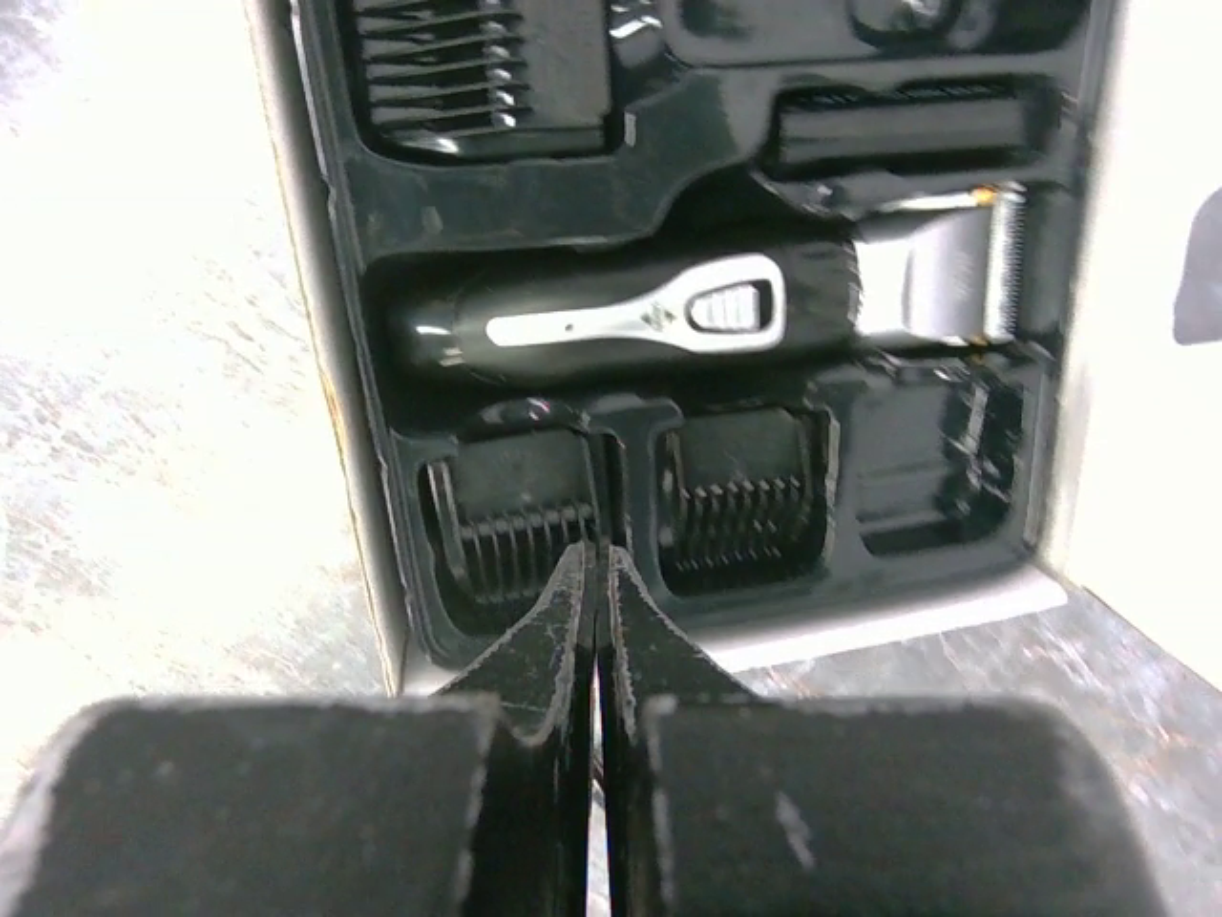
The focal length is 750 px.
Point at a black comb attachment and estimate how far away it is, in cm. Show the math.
Position in the image: (739, 478)
Edges: (662, 504), (824, 499)
Span in pixels = sqrt((824 - 662)**2 + (504 - 499)**2) = 162 px
Real span ~ 4.8 cm
Depth = focal length * real span / span in pixels = 750 * 4.8 / 162 = 22.2 cm
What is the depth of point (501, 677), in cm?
8.5
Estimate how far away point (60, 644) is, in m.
0.241
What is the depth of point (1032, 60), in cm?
18.4
